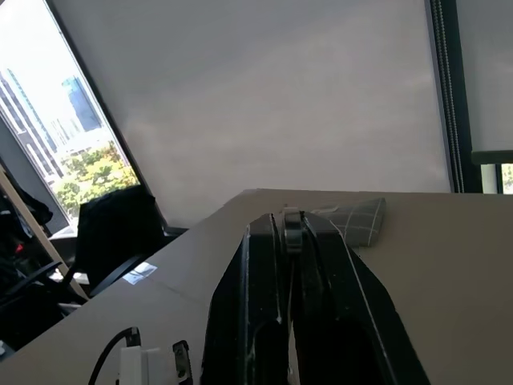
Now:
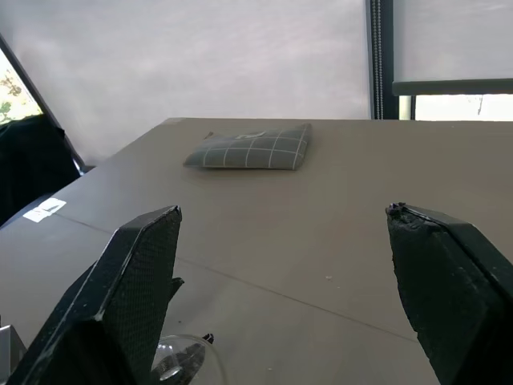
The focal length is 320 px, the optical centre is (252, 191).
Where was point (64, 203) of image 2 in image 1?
[155, 268]
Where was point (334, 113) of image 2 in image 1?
[409, 183]
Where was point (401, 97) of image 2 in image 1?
[482, 165]
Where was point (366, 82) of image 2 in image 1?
[442, 152]
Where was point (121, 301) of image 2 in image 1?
on the gripper
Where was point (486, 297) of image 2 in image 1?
on the gripper
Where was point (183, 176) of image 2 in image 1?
hidden
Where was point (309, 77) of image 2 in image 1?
[381, 149]
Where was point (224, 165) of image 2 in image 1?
hidden
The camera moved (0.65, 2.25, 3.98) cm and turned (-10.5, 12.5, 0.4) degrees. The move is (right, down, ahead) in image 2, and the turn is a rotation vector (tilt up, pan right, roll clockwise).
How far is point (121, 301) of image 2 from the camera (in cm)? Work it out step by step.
In image 1: it moves with the camera, so can't triangulate
Depth by eye: about 6.1 cm
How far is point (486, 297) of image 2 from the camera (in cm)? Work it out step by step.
In image 1: it moves with the camera, so can't triangulate
Depth by eye: about 5.8 cm
